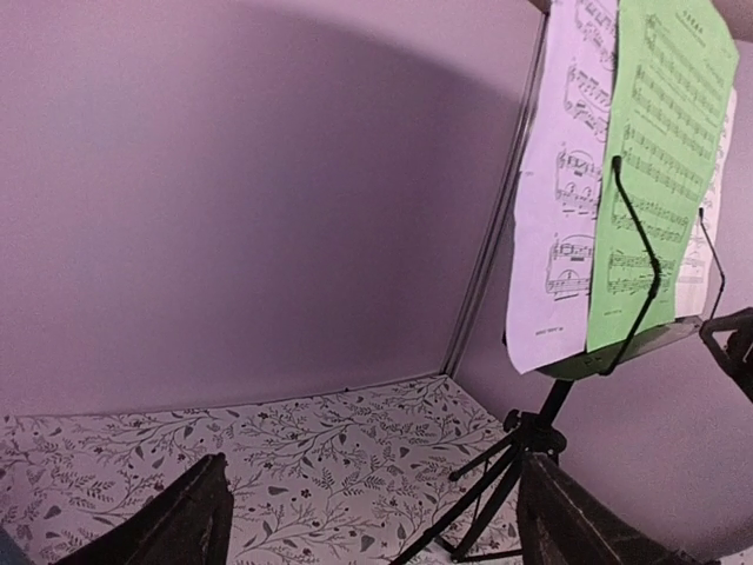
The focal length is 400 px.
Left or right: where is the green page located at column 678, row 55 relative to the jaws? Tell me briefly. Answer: Measured against the claw, the green page located at column 678, row 55 lies right.
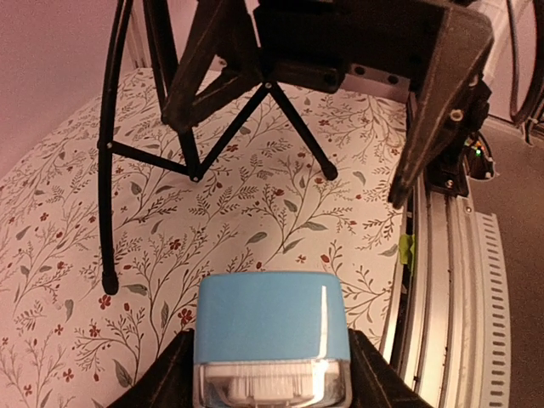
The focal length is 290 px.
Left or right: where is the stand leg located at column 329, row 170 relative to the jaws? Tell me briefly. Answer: Measured against the claw, the stand leg located at column 329, row 170 lies right.
